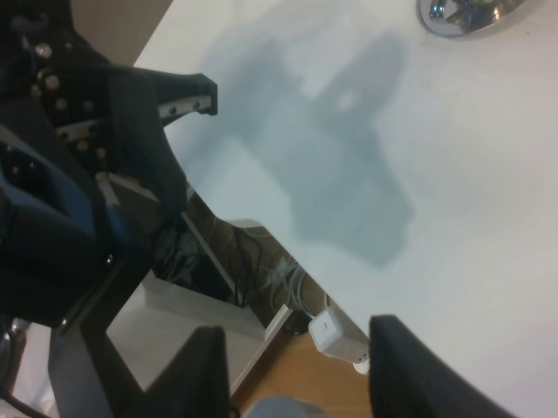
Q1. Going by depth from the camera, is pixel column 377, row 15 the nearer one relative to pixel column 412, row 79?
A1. Nope

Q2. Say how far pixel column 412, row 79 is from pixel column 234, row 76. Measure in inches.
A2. 9.3in

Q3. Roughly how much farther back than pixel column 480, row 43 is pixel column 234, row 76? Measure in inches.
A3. 8.5in

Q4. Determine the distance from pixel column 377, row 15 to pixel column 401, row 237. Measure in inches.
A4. 7.8in

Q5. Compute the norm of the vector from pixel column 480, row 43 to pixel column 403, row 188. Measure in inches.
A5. 4.0in

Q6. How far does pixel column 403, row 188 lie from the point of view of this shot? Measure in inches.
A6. 13.1in

